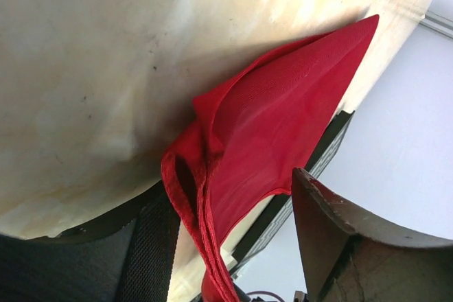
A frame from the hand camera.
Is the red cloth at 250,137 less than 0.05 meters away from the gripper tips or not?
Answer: yes
